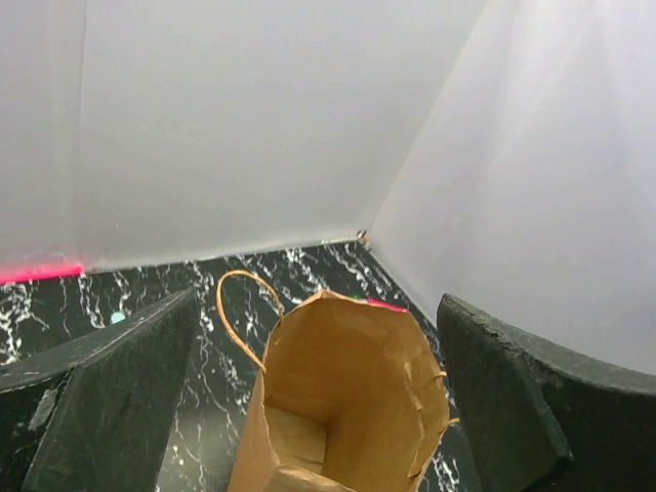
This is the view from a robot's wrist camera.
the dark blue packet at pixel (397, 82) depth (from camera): not in view
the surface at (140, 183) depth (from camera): 75.9 cm
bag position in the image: (349, 410)
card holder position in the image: not in view
